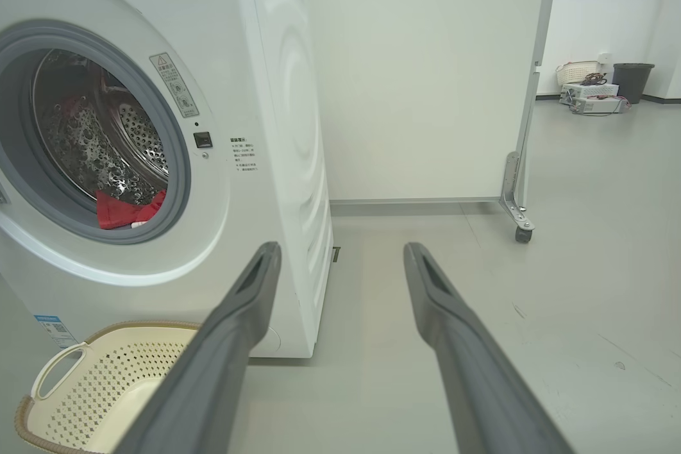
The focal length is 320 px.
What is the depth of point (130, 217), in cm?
56.6
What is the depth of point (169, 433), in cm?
5.1
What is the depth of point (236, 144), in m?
0.401
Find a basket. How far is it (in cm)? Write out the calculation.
Position in the image: (571, 73)
Edges: (556, 76), (597, 66)
Span in pixels = √((597 − 556)² + (76 − 66)²) = 42 px
Physical span ≈ 29.8 cm
Distance from the camera = focal length × physical span ÷ span in pixels = 320 × 29.8 ÷ 42 = 227.0 cm
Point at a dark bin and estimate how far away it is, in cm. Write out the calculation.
Position in the image: (630, 76)
Edges: (612, 80), (645, 84)
Span in pixels = √((645 − 612)² + (84 − 80)²) = 33 px
Physical span ≈ 21.3 cm
Distance from the camera = focal length × physical span ÷ span in pixels = 320 × 21.3 ÷ 33 = 206.5 cm
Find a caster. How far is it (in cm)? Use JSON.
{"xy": [522, 233], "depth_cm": 90.9}
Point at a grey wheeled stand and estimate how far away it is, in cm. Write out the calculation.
Position in the image: (508, 202)
Edges: (506, 160), (522, 242)
Span in pixels = √((522 − 506)² + (242 − 160)²) = 84 px
Physical span ≈ 25.4 cm
Distance from the camera = focal length × physical span ÷ span in pixels = 320 × 25.4 ÷ 84 = 96.8 cm
